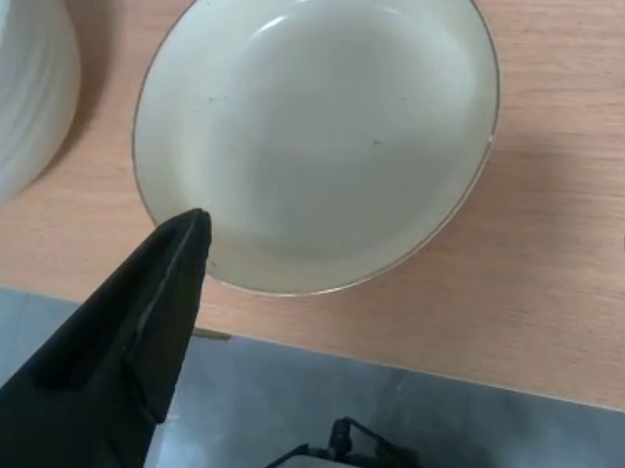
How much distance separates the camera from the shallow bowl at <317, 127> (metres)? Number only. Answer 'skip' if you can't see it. 0.263
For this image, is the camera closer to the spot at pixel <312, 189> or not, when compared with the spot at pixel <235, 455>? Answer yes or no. Yes
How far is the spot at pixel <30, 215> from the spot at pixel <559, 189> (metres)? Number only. 0.276
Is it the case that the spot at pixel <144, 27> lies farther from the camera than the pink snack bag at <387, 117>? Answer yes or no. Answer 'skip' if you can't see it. skip
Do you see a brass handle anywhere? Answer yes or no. No
